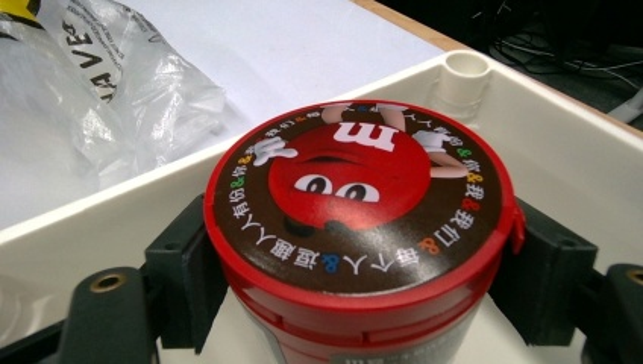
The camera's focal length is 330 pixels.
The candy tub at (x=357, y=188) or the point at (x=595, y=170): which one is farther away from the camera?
The point at (x=595, y=170).
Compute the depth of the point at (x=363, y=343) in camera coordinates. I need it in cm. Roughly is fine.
Approximately 5 centimetres.
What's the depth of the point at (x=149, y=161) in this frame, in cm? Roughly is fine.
Approximately 18 centimetres.
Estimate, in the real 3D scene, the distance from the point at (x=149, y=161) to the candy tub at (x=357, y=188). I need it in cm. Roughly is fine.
Approximately 15 centimetres.
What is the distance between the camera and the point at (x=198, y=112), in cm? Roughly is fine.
Approximately 20 centimetres.
